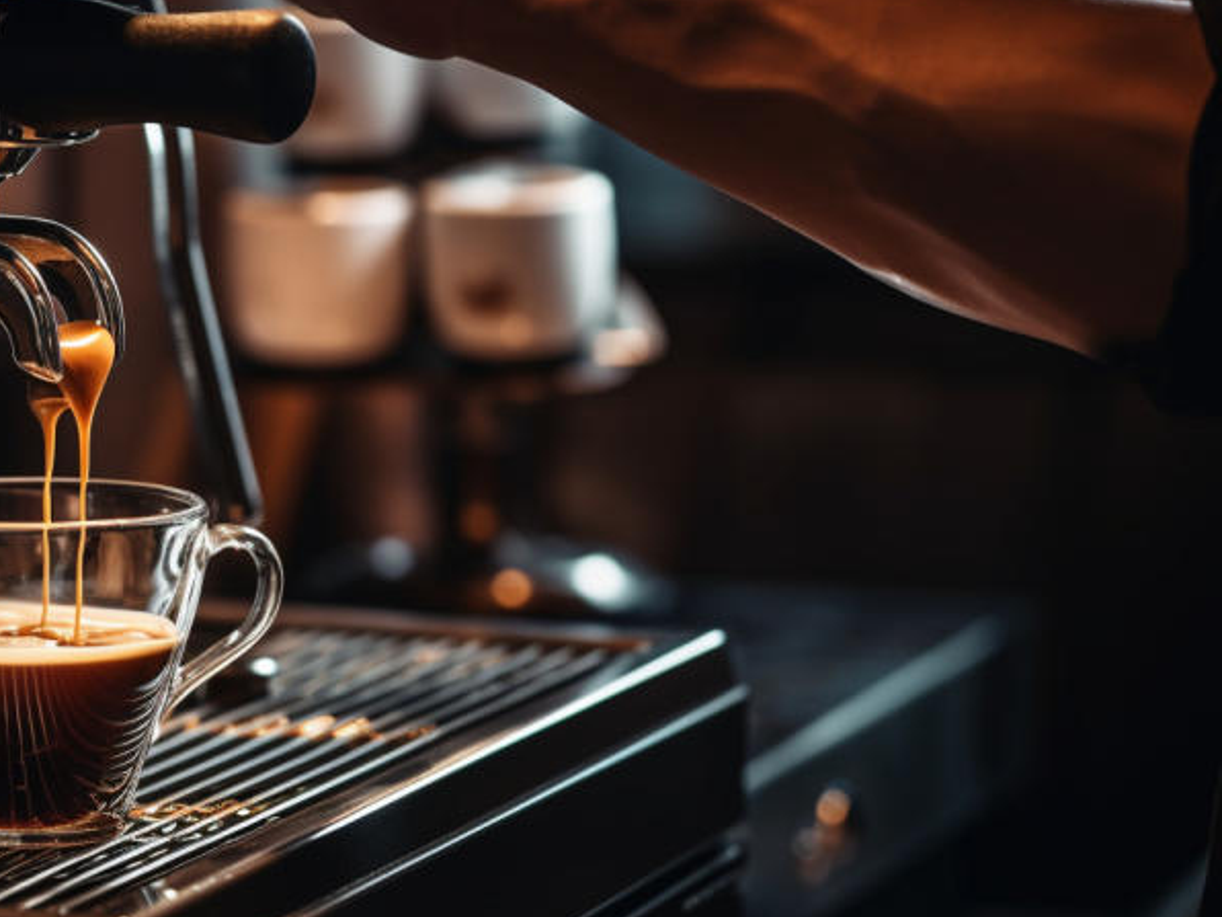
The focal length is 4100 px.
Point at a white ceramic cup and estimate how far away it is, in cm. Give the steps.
Pixel: (517, 259)
Opposite edges: (462, 353), (573, 169)
Span in pixels = sqrt((573 - 462)^2 + (353 - 169)^2) = 215 px
True span ≈ 8.4 cm
Distance from the camera = focal length * true span / span in pixels = 4100 * 8.4 / 215 = 160.2 cm
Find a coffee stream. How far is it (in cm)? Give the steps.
Pixel: (48, 411)
Opposite edges: (44, 628), (85, 321)
Span in pixels = sqrt((85 - 44)^2 + (628 - 321)^2) = 310 px
True span ≈ 6.6 cm
Distance from the camera = focal length * true span / span in pixels = 4100 * 6.6 / 310 = 87.3 cm
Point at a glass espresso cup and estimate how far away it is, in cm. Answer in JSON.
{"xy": [27, 651], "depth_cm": 83.6}
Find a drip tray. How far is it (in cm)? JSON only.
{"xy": [228, 811], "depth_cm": 85.3}
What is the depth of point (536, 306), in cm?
159.6
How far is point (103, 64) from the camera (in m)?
0.83
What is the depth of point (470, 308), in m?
1.61
